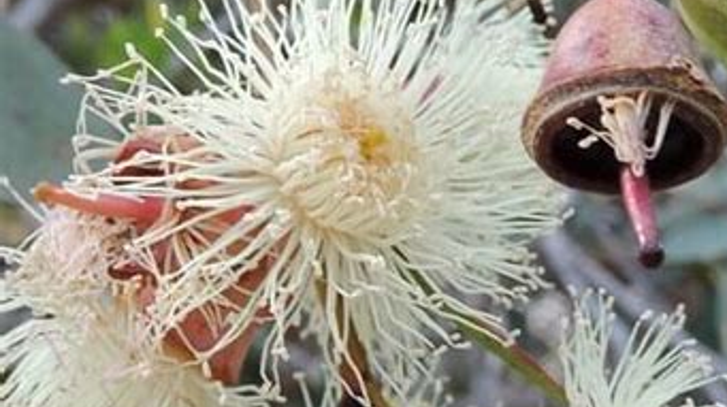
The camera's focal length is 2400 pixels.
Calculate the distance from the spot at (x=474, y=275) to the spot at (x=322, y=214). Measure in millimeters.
Around 14mm, point to point.
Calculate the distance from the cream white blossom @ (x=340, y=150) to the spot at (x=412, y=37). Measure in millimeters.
Around 12mm, point to point.
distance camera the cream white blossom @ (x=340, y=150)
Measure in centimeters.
17.4cm or so.
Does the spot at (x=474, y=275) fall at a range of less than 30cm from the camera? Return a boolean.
True
